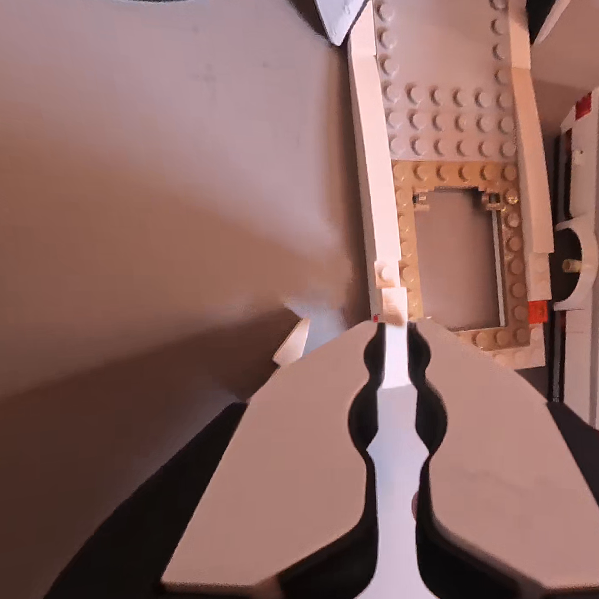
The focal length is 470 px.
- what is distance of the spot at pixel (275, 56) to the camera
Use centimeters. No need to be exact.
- Along the camera's viewing axis, the spot at pixel (275, 56) is 16cm out.
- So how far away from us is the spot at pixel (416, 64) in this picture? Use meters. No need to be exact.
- Along the camera's viewing axis, the spot at pixel (416, 64) is 0.16m out.
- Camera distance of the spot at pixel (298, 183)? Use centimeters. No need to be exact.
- The spot at pixel (298, 183) appears at a camera distance of 16cm.
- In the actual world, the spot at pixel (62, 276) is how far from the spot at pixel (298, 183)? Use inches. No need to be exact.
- The straight-line distance between the spot at pixel (62, 276) and the spot at pixel (298, 183) is 3in.
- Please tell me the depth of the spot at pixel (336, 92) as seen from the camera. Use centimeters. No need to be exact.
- From the viewpoint of this photo, the spot at pixel (336, 92) is 16cm away.
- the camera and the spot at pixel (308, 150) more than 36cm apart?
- no
